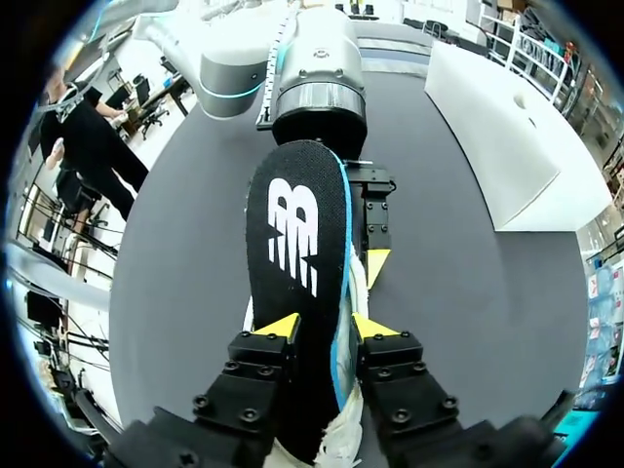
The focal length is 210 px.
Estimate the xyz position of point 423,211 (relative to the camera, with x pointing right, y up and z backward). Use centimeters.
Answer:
(11.9, 3.5, -23.0)

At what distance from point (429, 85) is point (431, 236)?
371mm

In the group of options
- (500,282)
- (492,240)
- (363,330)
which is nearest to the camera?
(363,330)

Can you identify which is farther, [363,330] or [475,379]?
[475,379]

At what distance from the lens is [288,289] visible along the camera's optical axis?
11.2 centimetres

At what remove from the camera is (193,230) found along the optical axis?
256 mm

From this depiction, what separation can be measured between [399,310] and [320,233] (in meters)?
0.135

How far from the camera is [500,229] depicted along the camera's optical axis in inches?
7.79

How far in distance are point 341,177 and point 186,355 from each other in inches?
10.73

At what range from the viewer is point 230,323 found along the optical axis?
20.0 centimetres

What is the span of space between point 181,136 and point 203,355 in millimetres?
507

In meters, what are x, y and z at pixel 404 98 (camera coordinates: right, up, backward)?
(0.163, 0.296, -0.333)

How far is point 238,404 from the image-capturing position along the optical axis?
4.7 cm

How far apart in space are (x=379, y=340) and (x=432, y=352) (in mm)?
137

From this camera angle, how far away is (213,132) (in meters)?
0.358

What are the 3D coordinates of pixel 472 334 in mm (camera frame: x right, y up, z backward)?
(161, -105, -166)

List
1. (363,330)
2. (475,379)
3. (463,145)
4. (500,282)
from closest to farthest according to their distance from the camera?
(363,330)
(475,379)
(500,282)
(463,145)

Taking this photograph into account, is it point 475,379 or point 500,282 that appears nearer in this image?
point 475,379

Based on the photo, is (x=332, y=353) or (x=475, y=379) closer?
(x=332, y=353)

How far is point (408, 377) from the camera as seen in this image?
0.205ft

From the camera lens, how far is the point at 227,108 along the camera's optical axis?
232 millimetres

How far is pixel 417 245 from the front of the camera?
0.702 ft

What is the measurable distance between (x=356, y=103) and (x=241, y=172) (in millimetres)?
221
